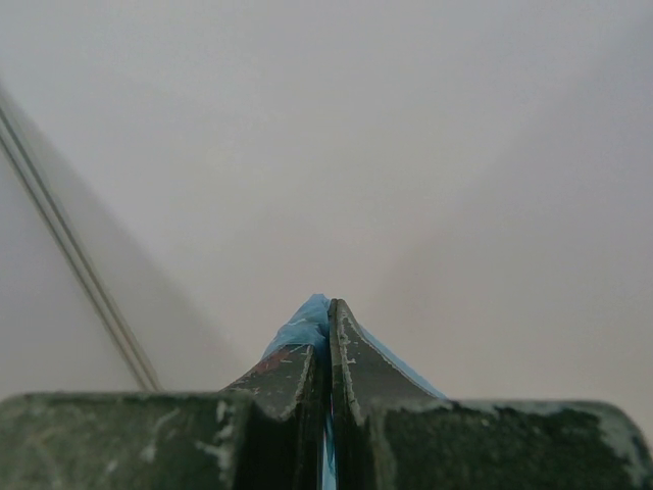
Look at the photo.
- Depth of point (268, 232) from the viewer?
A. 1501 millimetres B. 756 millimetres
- B.
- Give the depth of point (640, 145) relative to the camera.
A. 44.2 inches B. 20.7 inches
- B.
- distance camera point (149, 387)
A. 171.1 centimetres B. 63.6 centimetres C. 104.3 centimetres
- C.
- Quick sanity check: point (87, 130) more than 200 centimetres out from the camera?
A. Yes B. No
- B.
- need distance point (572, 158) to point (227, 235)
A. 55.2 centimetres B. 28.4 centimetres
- A.
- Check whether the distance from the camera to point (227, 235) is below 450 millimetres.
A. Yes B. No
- B.
